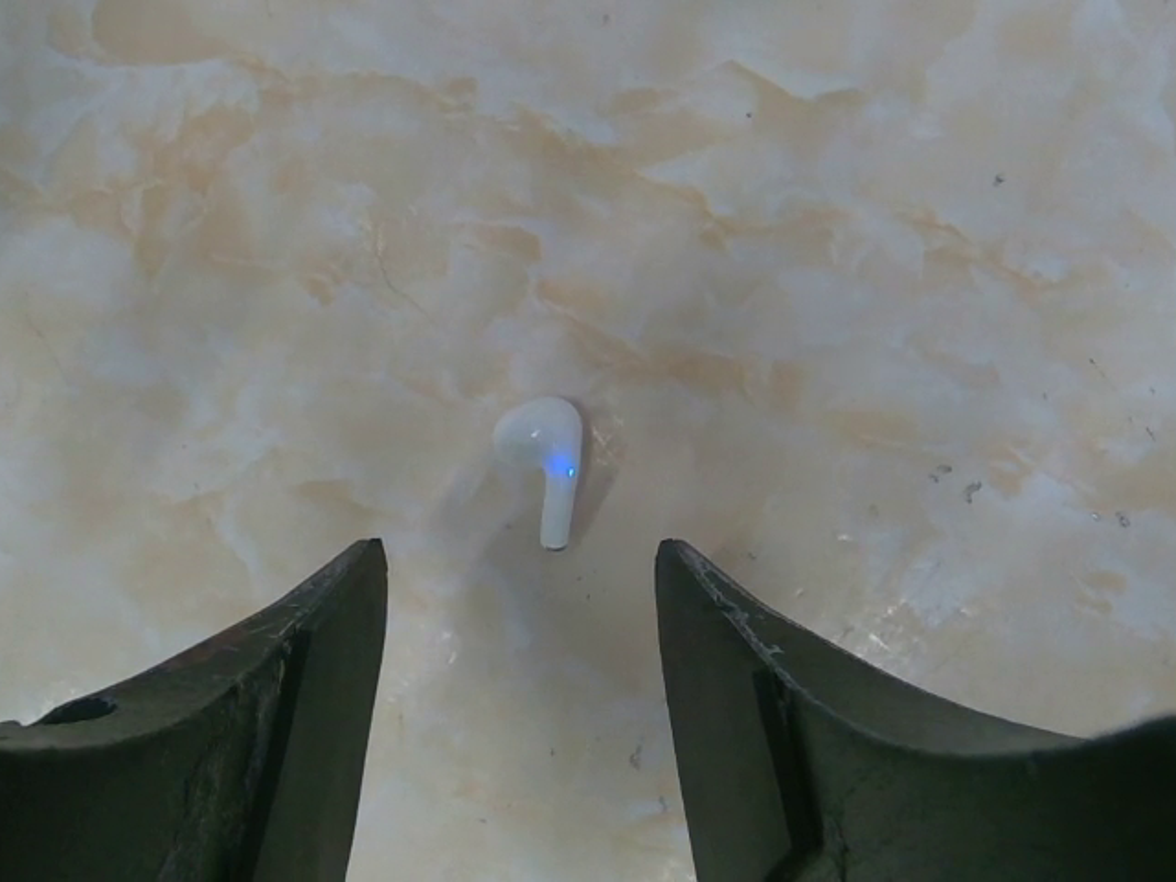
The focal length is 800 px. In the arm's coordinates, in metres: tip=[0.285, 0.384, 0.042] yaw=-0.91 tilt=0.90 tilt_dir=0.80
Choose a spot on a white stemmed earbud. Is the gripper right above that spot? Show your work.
White stemmed earbud: pixel (539, 436)
Spot straight below the gripper: (541, 543)
Error right in the image ≈ -0.001 m
Error up in the image ≈ 0.023 m
Image right, in the arm's axes = (cos(yaw), sin(yaw)) = (cos(-0.91), sin(-0.91)) = (0.614, -0.790)
Image up, in the arm's axes = (-sin(yaw), cos(yaw)) = (0.790, 0.614)
Move = error right × image right + error up × image up = -0.001 × (0.614, -0.790) + 0.023 × (0.790, 0.614) = (0.018, 0.015) m
Goal = tip + move = (0.285, 0.384) + (0.018, 0.015) = (0.303, 0.399) m
Length of the move = √(0.018² + 0.015²) = 0.023 m
Lined up (within 0.02 m)? 0.023 ≥ 0.02, so no
